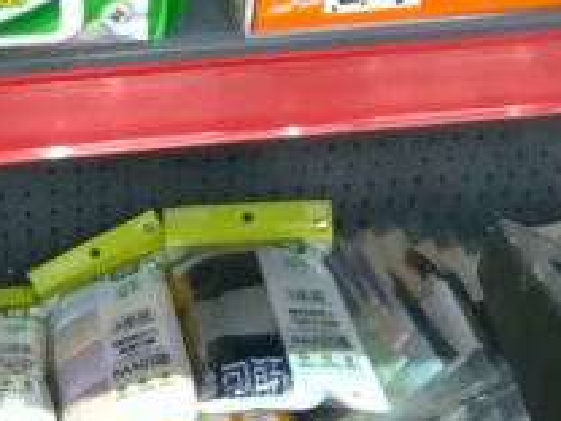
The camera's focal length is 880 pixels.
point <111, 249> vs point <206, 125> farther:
Point <111, 249>
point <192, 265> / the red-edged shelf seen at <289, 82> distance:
38 cm
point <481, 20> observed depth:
50 cm
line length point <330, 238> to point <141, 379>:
26 cm
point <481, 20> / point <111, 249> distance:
43 cm
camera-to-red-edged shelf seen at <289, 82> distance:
46 cm
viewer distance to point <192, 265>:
81 cm
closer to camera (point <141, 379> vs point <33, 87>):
Point <33, 87>
